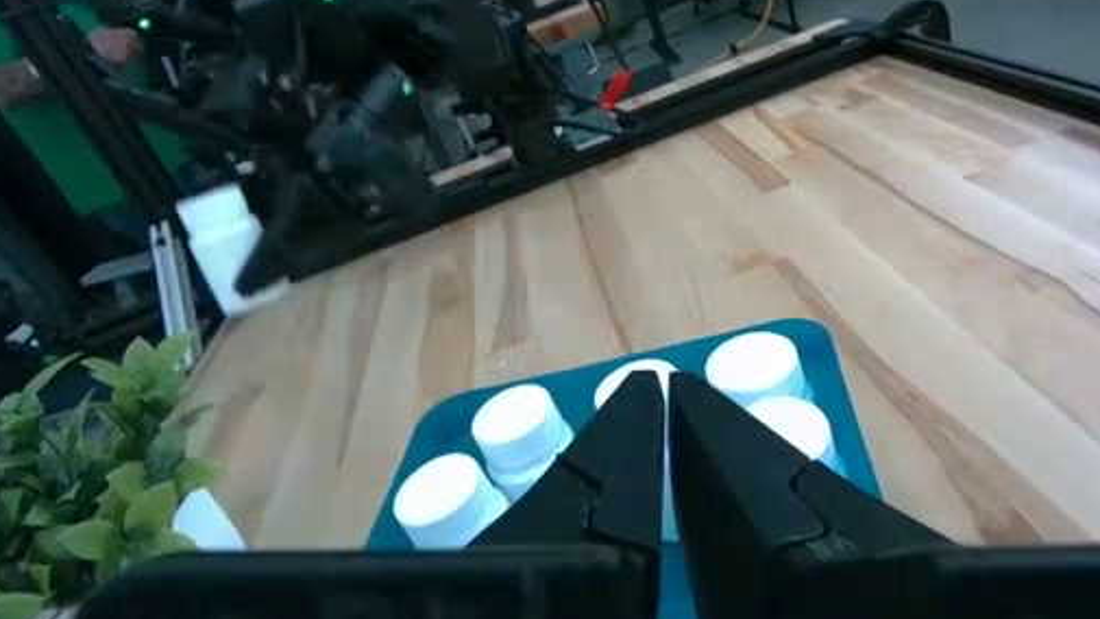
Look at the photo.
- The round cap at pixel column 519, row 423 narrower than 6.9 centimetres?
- yes
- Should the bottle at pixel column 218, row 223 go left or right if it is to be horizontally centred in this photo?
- right
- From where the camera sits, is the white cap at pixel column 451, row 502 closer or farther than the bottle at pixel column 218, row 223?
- closer
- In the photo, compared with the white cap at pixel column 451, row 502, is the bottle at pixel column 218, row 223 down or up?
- up
